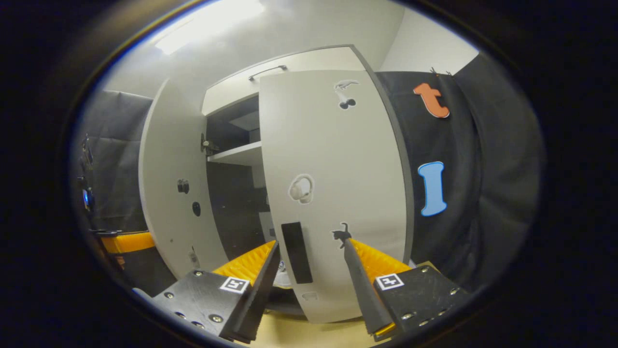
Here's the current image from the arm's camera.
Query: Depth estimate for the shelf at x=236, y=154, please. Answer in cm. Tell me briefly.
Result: Seen from the camera, the shelf at x=236, y=154 lies at a depth of 43.7 cm.
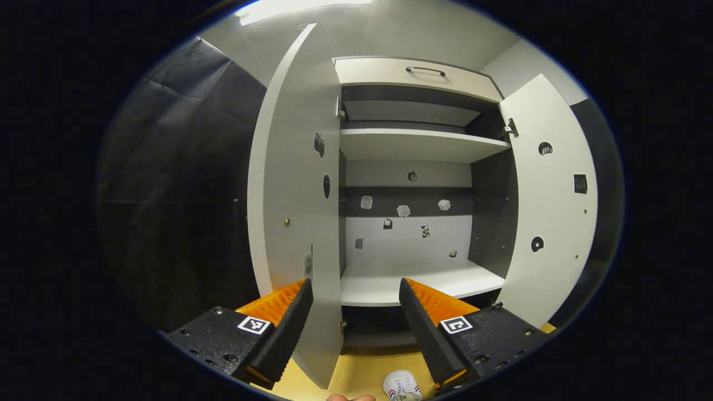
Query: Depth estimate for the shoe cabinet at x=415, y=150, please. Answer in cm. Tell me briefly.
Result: Seen from the camera, the shoe cabinet at x=415, y=150 lies at a depth of 45.5 cm.
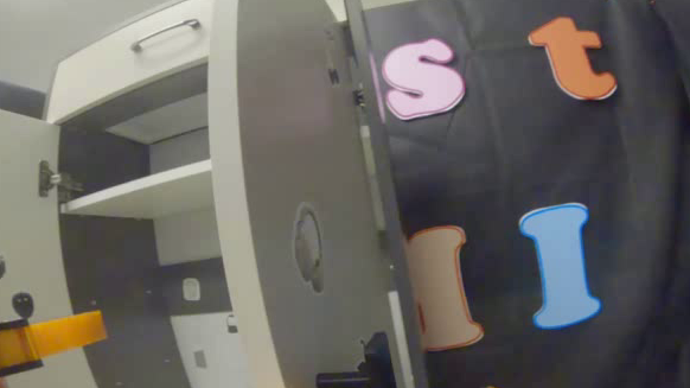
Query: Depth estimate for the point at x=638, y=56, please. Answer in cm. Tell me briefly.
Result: Seen from the camera, the point at x=638, y=56 lies at a depth of 66.4 cm.
